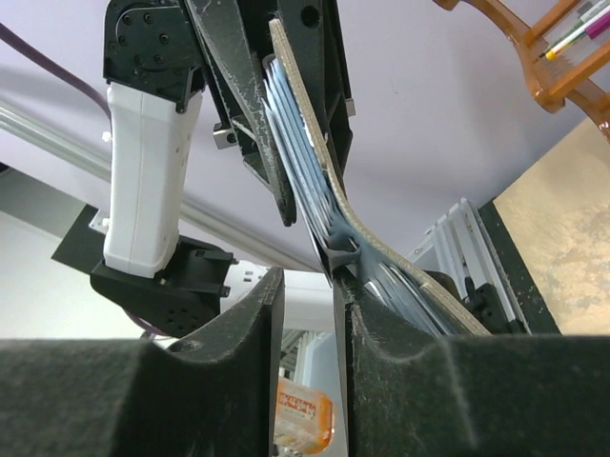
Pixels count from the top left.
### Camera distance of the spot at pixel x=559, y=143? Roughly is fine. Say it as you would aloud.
Five hundred twenty-eight millimetres.

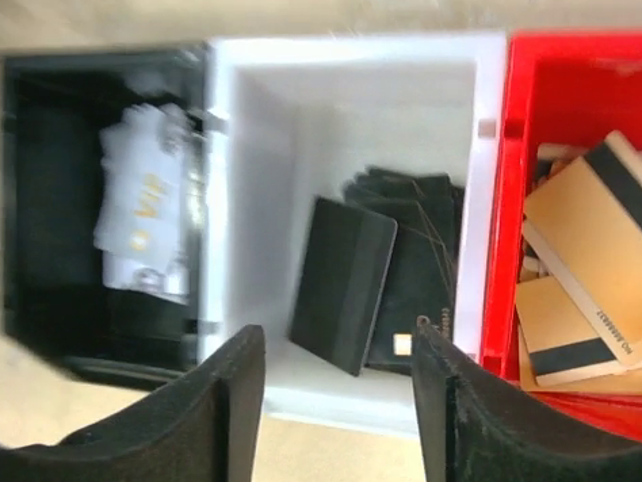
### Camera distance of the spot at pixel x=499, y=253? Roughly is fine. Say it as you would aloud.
One hundred ninety-five millimetres.

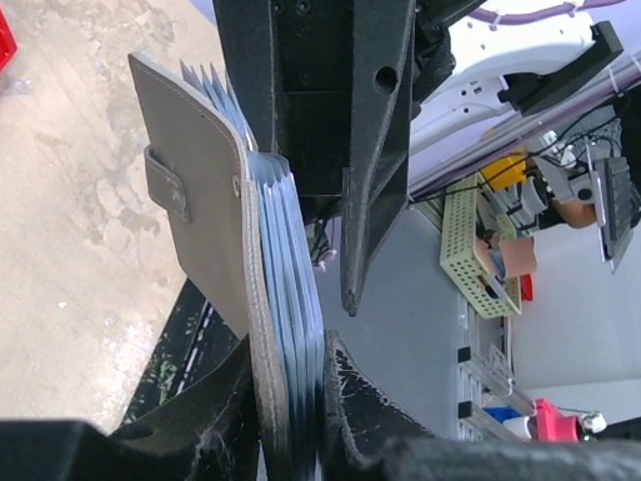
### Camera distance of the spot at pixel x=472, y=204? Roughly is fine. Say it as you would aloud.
One thousand sixty-seven millimetres.

